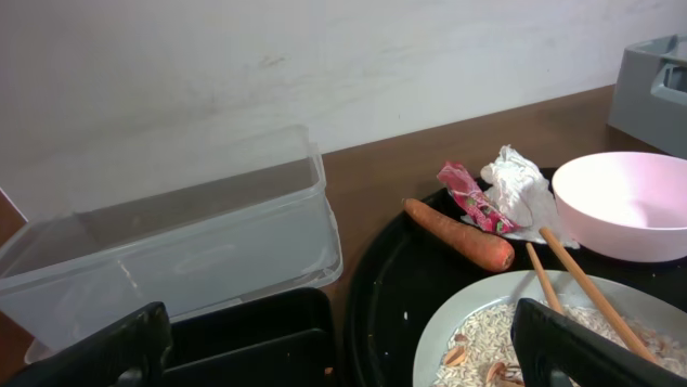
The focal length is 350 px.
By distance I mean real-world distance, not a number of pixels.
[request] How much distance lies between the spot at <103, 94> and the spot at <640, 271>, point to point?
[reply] 27.9 in.
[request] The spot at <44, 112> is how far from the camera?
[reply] 21.8 in.
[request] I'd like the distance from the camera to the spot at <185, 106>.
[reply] 22.5 in.
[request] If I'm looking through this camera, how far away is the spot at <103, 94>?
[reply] 21.6 in.
